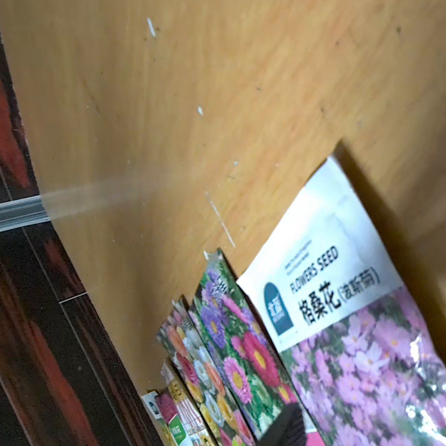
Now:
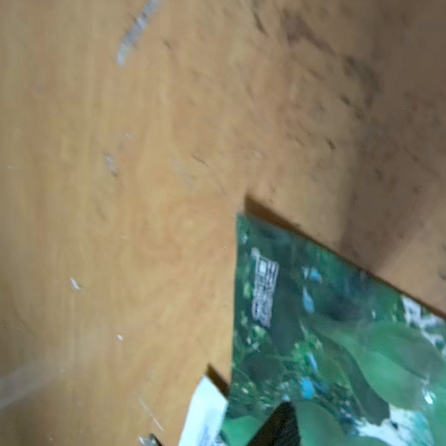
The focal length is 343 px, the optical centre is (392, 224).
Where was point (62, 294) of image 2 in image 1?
[136, 48]
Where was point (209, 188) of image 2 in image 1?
out of view
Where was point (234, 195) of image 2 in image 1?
out of view
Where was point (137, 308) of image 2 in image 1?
[232, 57]
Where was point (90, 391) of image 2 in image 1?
[156, 188]
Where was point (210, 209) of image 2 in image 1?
out of view
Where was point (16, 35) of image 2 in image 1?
out of view
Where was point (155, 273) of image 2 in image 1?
out of view
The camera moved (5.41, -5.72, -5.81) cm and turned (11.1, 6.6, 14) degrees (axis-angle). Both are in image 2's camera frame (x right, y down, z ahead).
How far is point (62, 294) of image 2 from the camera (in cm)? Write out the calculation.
Same point in image 1: (136, 48)
Lens distortion: small, but non-square pixels can throw off triangulation
Depth by eye ≈ 22.6 cm
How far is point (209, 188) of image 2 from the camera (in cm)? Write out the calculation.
Same point in image 1: out of view, so can't triangulate
Depth by eye ≈ 12.6 cm
